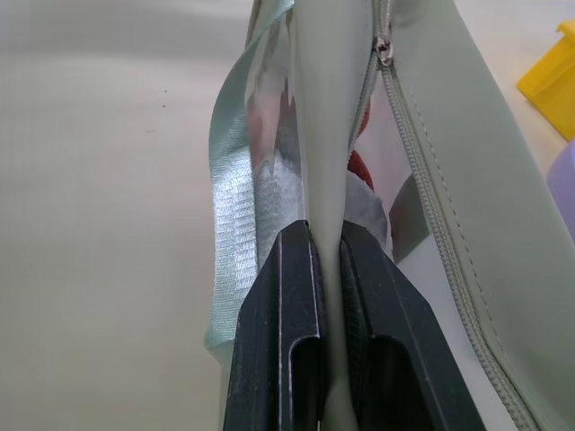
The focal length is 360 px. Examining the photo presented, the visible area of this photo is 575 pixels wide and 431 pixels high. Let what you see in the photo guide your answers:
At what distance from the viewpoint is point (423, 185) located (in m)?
0.086

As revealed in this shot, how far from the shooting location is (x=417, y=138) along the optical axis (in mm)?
89

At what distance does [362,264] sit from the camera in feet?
0.226

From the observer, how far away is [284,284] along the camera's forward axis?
0.066 m

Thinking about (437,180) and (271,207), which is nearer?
(437,180)

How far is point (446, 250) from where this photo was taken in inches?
3.20

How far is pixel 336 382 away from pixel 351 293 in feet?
0.055

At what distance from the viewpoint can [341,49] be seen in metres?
0.087

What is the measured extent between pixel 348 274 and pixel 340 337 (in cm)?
1.2

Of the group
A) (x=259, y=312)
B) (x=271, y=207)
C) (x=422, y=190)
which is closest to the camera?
(x=259, y=312)

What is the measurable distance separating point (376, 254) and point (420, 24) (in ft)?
0.223

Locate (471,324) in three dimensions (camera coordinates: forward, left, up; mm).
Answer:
(73, -39, -23)

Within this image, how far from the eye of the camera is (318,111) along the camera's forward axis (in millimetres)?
84

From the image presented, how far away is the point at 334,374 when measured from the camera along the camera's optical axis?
0.217 feet

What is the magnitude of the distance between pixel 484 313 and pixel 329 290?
34mm

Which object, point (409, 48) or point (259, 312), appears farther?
point (409, 48)

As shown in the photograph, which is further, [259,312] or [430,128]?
[430,128]

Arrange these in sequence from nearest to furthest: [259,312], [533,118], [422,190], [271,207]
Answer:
[259,312] < [422,190] < [271,207] < [533,118]

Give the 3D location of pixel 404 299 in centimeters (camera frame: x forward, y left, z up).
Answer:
(6.3, -2.2, -1.5)

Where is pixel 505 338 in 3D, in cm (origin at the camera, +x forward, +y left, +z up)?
(7.1, -4.5, -2.5)

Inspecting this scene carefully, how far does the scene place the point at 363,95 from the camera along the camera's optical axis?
0.298ft

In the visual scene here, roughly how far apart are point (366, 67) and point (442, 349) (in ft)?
0.228
